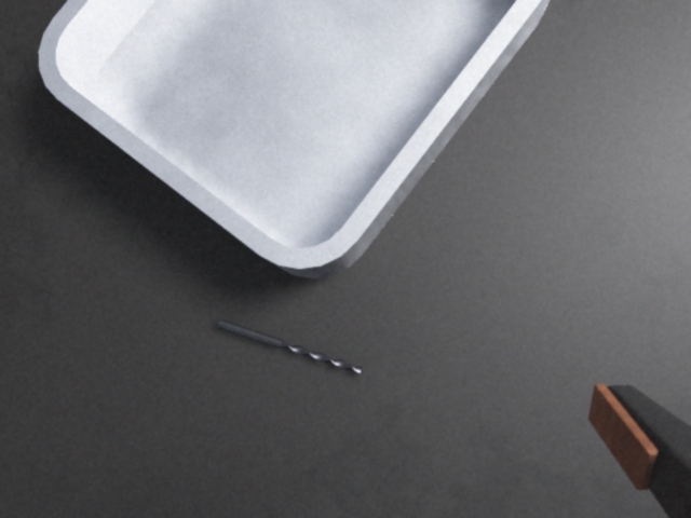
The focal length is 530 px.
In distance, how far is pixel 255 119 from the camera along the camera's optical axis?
20.8 cm

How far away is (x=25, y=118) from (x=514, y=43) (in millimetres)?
198

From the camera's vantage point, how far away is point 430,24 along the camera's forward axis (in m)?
0.21

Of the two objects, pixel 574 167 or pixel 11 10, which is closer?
pixel 574 167

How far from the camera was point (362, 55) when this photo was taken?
20.8 cm

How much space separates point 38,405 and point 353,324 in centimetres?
12.5

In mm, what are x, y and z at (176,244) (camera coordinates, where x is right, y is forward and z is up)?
(-66, 206, 6)

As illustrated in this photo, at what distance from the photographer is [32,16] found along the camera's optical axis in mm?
228

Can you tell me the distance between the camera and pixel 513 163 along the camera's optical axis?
7.84 inches

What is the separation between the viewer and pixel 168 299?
0.667 ft

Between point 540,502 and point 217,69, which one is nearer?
point 540,502

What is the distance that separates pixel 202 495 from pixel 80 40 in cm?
17.7

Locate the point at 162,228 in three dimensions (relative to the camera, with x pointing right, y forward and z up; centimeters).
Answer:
(-7.2, 20.8, 1.2)

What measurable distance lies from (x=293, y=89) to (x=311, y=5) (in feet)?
0.12

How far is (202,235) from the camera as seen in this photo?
20.6 cm

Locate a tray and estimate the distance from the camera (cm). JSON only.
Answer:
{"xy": [284, 104], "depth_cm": 20.8}

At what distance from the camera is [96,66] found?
21.5 cm
